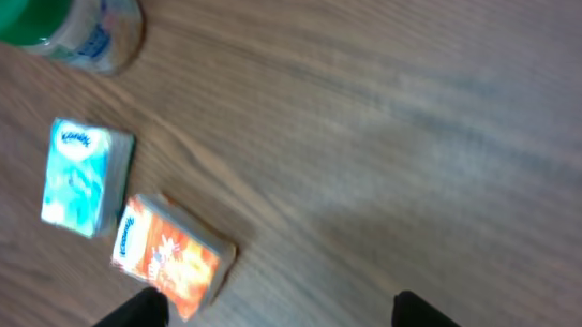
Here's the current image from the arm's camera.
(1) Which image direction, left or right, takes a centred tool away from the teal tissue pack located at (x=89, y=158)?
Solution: Right
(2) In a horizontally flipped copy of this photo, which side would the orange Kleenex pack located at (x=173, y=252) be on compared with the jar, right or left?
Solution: Left
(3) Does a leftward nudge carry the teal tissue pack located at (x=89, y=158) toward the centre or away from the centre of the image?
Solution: Away from the centre
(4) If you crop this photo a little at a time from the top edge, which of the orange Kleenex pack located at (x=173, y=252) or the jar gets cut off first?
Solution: The jar
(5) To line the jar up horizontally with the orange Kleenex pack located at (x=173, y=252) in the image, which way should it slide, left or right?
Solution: Right
